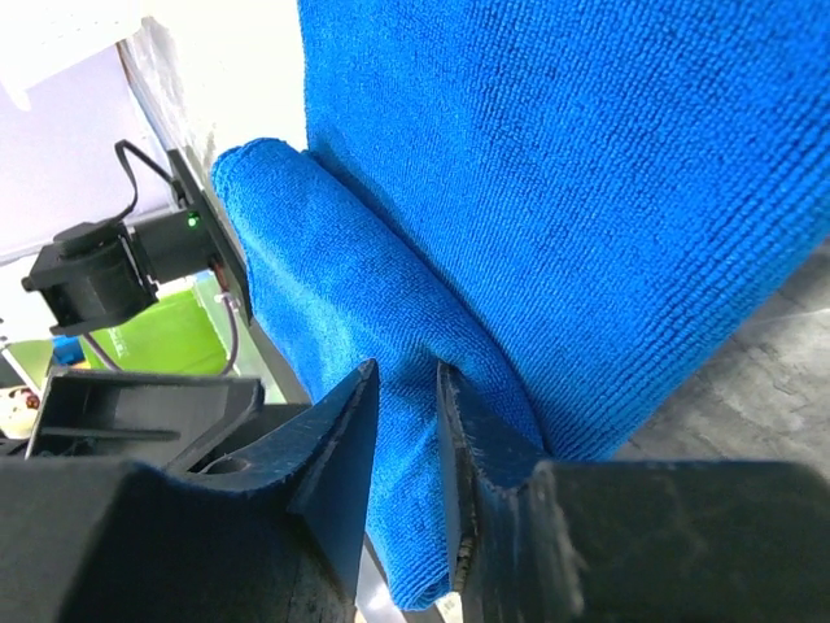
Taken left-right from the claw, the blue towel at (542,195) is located 2.8 centimeters to the right.
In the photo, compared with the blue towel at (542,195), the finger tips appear lower.
